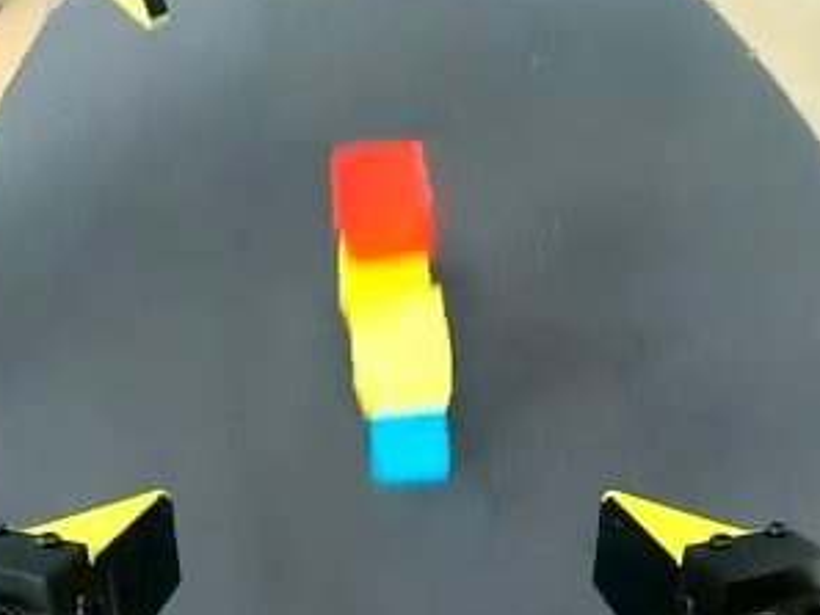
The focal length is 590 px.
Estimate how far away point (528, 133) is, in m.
0.356
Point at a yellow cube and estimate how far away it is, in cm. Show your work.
Location: (398, 332)
Edge pixels: (395, 294), (408, 415)
Span in the image = √((408 - 395)² + (415 - 294)²) = 122 px
True span ≈ 4.3 cm
Depth = focal length × true span / span in the image = 590 × 4.3 / 122 = 20.8 cm
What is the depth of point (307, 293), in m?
0.307
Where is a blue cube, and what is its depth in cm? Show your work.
Location: (410, 448)
Edge pixels: (372, 454), (449, 447)
Span in the image = √((449 - 372)² + (454 - 447)²) = 77 px
True span ≈ 3.1 cm
Depth = focal length × true span / span in the image = 590 × 3.1 / 77 = 23.8 cm
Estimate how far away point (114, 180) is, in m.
0.370
